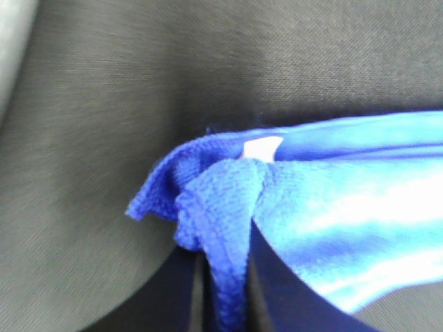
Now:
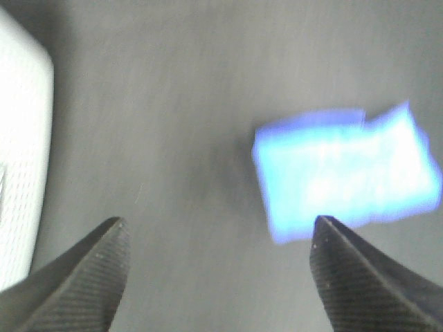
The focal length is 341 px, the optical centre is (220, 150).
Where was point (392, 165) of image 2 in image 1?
out of view
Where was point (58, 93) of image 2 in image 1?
out of view
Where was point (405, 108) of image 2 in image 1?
out of view
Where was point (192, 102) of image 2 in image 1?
[313, 29]
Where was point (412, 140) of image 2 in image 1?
out of view
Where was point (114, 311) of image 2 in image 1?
on the gripper
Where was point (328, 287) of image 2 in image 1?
on the gripper
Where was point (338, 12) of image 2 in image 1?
out of view
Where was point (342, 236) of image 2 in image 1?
on the gripper
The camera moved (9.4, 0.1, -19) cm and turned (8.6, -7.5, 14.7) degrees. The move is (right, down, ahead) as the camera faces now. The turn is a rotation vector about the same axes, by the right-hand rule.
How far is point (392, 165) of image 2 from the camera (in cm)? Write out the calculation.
In image 1: out of view, so can't triangulate
Depth by eye ≈ 38.6 cm
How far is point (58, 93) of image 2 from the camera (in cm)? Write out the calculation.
In image 1: out of view, so can't triangulate
Depth by eye ≈ 38.4 cm
